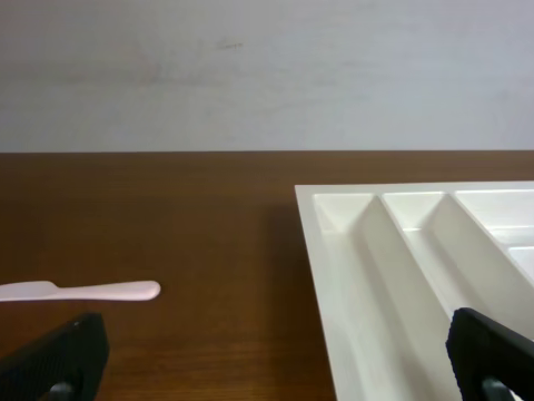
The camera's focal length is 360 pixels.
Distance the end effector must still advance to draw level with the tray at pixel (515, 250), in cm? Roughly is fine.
about 21 cm
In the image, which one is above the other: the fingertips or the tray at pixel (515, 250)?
the tray at pixel (515, 250)
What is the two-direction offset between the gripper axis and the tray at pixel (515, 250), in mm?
218 mm to the right; 114 mm down
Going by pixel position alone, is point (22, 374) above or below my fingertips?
below
